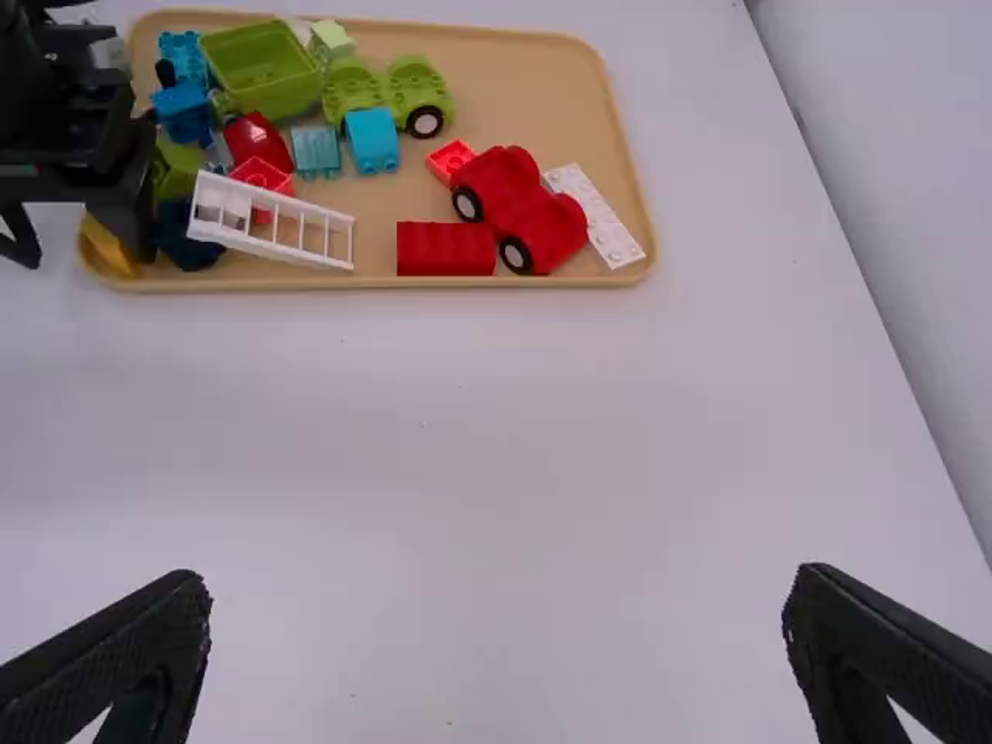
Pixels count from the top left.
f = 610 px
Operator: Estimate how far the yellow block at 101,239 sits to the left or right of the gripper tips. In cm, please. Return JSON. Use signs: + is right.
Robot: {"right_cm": -23.1}
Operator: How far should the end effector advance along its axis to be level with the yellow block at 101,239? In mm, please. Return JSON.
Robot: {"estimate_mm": 276}
